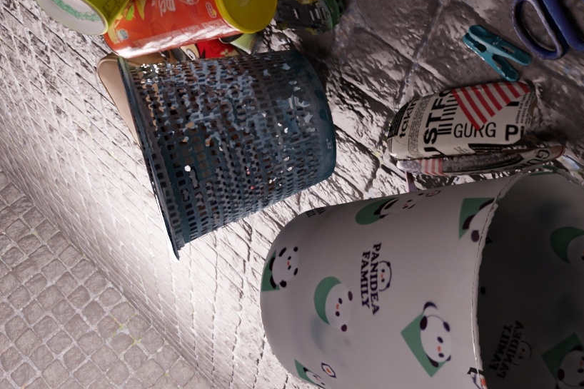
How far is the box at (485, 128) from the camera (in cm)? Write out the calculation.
Opposite edges: (396, 165), (561, 144)
Real span ≈ 14.9 cm
Apparent span = √((561 − 396)² + (165 − 144)²) = 166 px
Focal length ≈ 660 px
Depth = focal length × real span / apparent span = 660 × 14.9 / 166 = 59.2 cm
